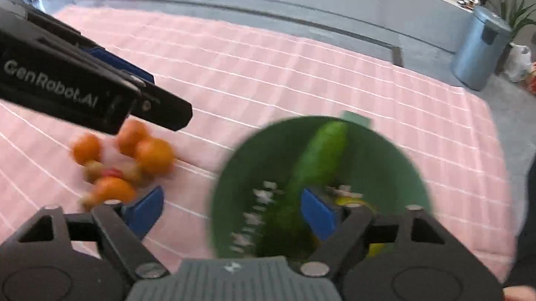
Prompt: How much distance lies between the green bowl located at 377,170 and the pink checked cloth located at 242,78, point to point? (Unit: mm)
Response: Around 255 millimeters.

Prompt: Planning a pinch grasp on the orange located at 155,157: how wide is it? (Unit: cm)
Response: Close to 4.1 centimeters.

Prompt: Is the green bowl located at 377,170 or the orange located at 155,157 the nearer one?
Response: That would be the green bowl.

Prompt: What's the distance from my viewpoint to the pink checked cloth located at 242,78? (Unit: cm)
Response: That's 43.8 centimeters.

